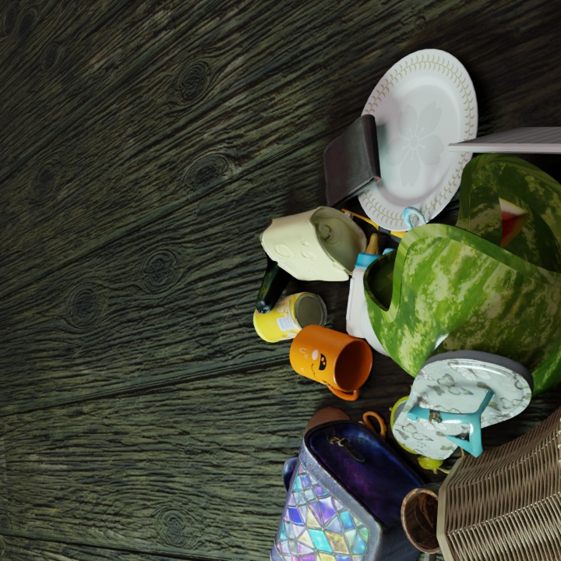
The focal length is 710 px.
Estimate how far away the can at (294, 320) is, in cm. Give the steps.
Opposite edges: (255, 330), (324, 302)
True size ≈ 11.6 cm
Size in pixels = √((324 - 255)² + (330 - 302)²) = 74 px
Depth = focal length × true size / size in pixels = 710 × 11.6 / 74 = 111.3 cm
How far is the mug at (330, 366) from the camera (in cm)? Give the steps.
Opposite edges: (293, 339), (367, 379)
True size ≈ 12.3 cm
Size in pixels = √((367 - 293)² + (379 - 339)²) = 84 px
Depth = focal length × true size / size in pixels = 710 × 12.3 / 84 = 104.0 cm
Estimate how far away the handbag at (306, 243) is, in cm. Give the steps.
Opposite edges: (260, 242), (366, 242)
True size ≈ 15.4 cm
Size in pixels = 366 - 260 = 106 px
Depth = focal length × true size / size in pixels = 710 × 15.4 / 106 = 103.2 cm
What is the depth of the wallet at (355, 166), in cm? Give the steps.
Opposite edges: (371, 115), (330, 206)
True size ≈ 14.3 cm
Size in pixels = √((371 - 330)² + (206 - 115)²) = 100 px
Depth = focal length × true size / size in pixels = 710 × 14.3 / 100 = 101.5 cm
